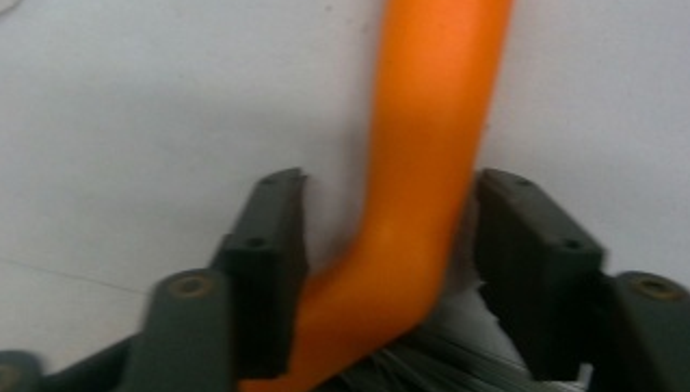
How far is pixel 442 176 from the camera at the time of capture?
0.302 feet

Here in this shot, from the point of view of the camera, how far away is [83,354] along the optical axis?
113mm

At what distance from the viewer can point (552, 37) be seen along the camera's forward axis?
10.3cm

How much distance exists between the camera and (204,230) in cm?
10.9

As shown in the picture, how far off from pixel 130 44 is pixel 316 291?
68mm

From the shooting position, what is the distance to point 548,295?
0.07 meters

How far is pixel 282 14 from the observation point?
0.335 ft

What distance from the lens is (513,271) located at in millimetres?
77

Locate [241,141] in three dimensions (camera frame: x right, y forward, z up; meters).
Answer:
(-0.023, 0.106, 0.012)

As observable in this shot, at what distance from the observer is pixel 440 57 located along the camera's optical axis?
0.291 feet

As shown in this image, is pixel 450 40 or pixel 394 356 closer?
pixel 450 40

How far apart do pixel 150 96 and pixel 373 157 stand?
0.05 metres

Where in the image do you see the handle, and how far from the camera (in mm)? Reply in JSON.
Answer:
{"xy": [433, 128], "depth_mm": 90}

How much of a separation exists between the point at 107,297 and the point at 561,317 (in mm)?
97

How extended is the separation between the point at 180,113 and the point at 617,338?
0.304 ft

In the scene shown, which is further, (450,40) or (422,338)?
(422,338)

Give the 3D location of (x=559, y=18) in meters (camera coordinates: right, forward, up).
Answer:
(0.047, 0.102, 0.039)
